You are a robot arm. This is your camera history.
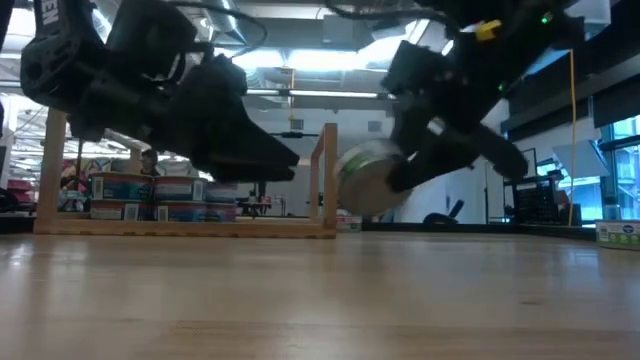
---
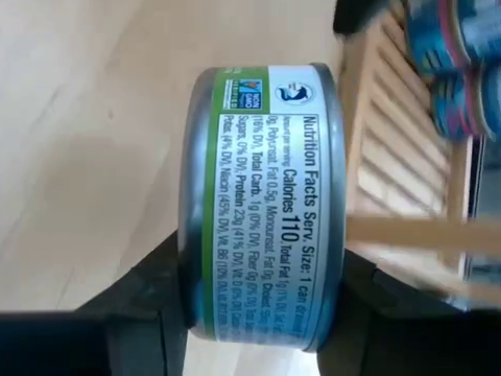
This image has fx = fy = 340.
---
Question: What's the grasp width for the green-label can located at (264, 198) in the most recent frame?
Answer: Measured across, the green-label can located at (264, 198) in the most recent frame comes to 3.8 cm.

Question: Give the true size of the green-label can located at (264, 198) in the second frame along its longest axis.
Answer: Based on the photo, the length of the green-label can located at (264, 198) in the second frame is estimated at 7.4 cm.

